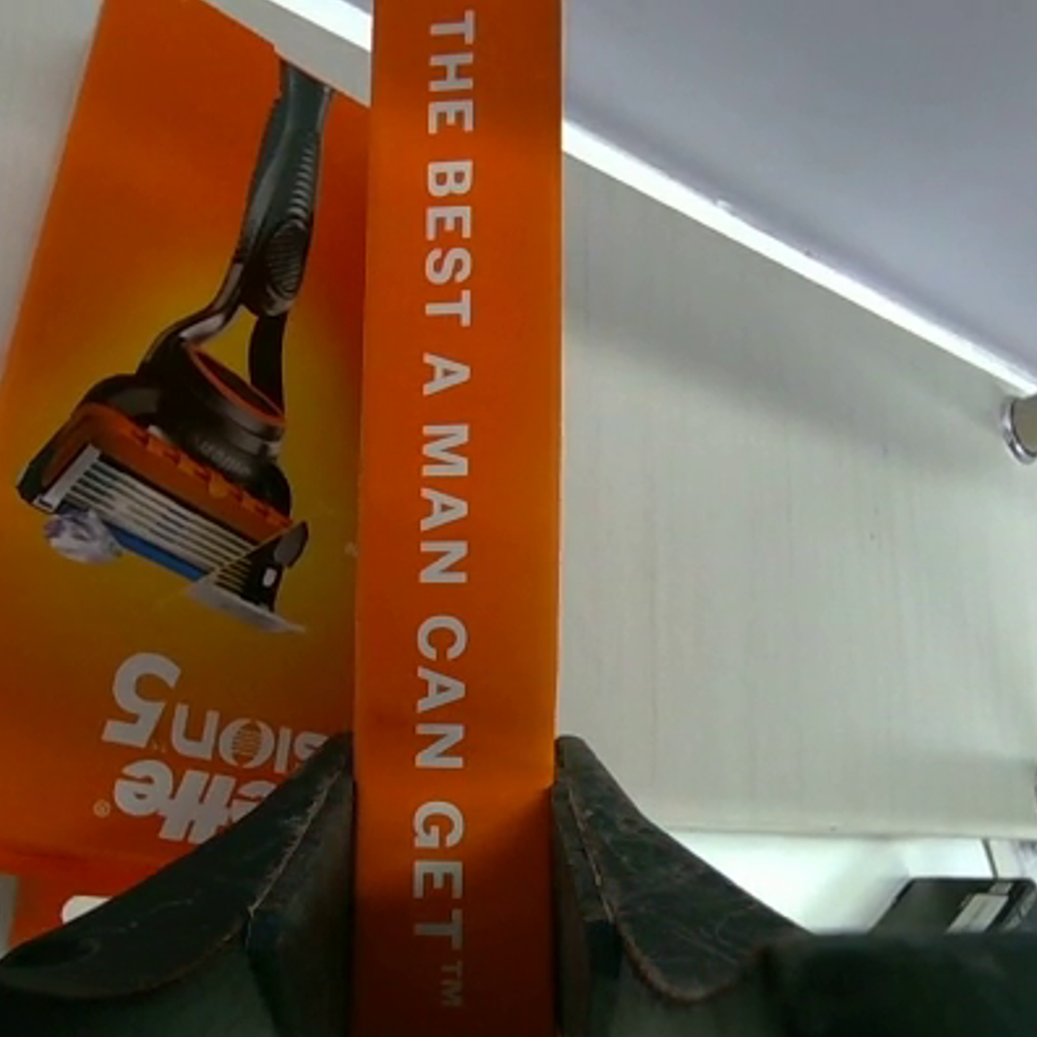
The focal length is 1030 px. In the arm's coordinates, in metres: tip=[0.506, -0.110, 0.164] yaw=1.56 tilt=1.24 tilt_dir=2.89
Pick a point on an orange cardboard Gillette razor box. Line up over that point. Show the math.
Orange cardboard Gillette razor box: pixel (139, 662)
Going straight down, the gripper lands at: (248, 805)
Gap right in the image ≈ -0.031 m
Gap up in the image ≈ 0.021 m
Image right, in the arm's axes = (cos(yaw), sin(yaw)) = (cos(1.56), sin(1.56)) = (0.011, 1.000)
Image up, in the arm's axes = (-sin(yaw), cos(yaw)) = (-1.000, 0.011)
Move = gap right · image right + gap up · image up = -0.031 · (0.011, 1.000) + 0.021 · (-1.000, 0.011) = (-0.021, -0.031) m
Goal = tip + move = (0.506, -0.110) + (-0.021, -0.031) = (0.485, -0.141) m
Length of the move = √((-0.021)² + (-0.031)²) = 0.037 m
Lined up before moving (within 0.02 m)? 0.037 ≥ 0.02, so no
